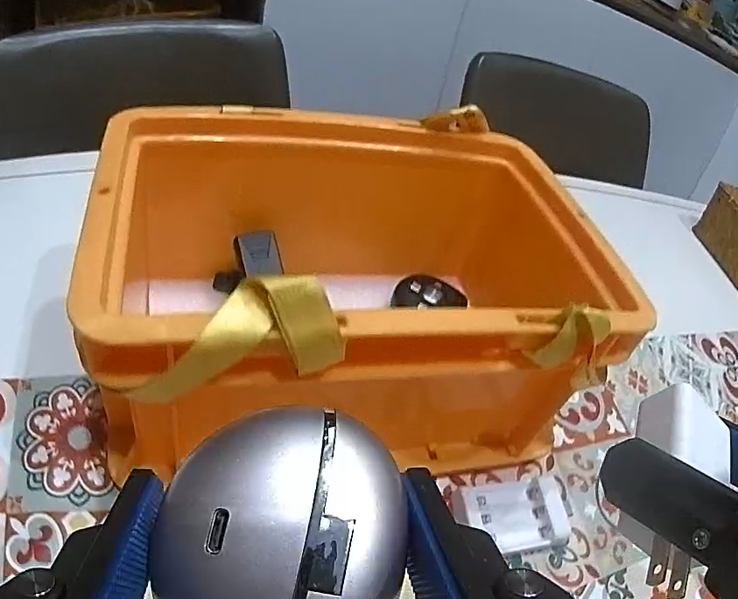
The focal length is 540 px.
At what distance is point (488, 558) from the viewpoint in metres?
0.087

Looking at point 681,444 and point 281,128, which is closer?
point 681,444

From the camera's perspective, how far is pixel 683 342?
0.524m

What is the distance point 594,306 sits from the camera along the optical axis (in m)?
0.303

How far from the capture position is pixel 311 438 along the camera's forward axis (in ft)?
0.344

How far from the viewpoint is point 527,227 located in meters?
0.368

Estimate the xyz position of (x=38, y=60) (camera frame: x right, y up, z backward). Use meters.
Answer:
(-0.354, 0.281, -0.479)

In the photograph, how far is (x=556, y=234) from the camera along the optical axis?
33.7cm

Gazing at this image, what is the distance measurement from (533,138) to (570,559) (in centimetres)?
55.8

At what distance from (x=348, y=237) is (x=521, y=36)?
877mm

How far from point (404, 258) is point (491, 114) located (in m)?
0.333

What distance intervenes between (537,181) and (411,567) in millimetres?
315

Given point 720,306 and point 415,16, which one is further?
point 415,16

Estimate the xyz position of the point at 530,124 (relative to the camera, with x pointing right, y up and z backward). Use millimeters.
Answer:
(225, 239, -689)

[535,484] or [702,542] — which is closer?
[702,542]

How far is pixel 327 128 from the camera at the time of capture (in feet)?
1.109

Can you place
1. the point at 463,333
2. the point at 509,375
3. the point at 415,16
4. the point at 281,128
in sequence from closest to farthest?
1. the point at 463,333
2. the point at 509,375
3. the point at 281,128
4. the point at 415,16

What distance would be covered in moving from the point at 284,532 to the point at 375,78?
1009mm

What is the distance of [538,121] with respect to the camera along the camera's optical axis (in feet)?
2.276

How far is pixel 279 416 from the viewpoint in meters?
0.111

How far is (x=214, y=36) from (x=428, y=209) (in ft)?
1.177

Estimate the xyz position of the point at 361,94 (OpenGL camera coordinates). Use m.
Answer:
(-0.003, 0.399, -0.996)

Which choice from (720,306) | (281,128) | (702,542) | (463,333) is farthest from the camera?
(720,306)
